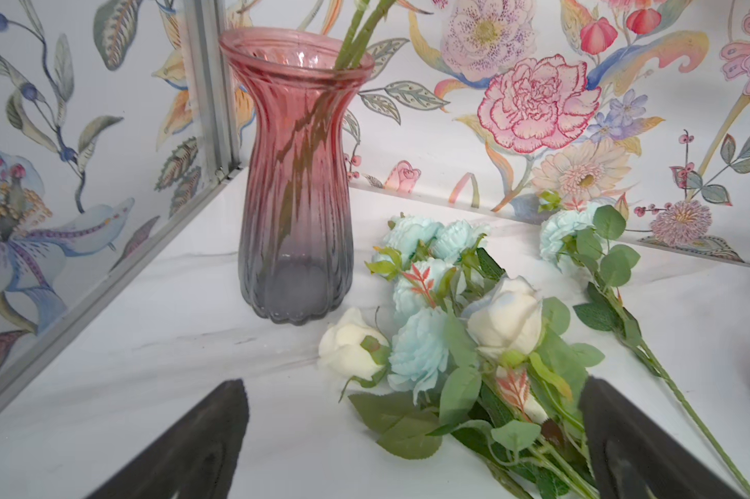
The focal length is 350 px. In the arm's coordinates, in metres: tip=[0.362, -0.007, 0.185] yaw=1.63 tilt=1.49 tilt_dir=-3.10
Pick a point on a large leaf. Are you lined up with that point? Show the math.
Large leaf: at (114, 26)
Spot straight below the gripper: below the picture
Offset right in the picture: about -0.296 m
Offset up in the picture: about 0.312 m
Picture right, in the arm's axes = (cos(yaw), sin(yaw)) = (cos(1.63), sin(1.63)) = (-0.059, 0.998)
Picture up, in the arm's axes = (-sin(yaw), cos(yaw)) = (-0.998, -0.059)
Move = offset right * picture right + offset up * picture up = -0.296 * (-0.059, 0.998) + 0.312 * (-0.998, -0.059) = (-0.294, -0.314) m
Target = tip + move = (0.362, -0.007) + (-0.294, -0.314) = (0.068, -0.321) m
Length of the move = sqrt((-0.294)^2 + (-0.314)^2) = 0.430 m
Lined up (within 0.02 m)? 0.430 >= 0.02, so no
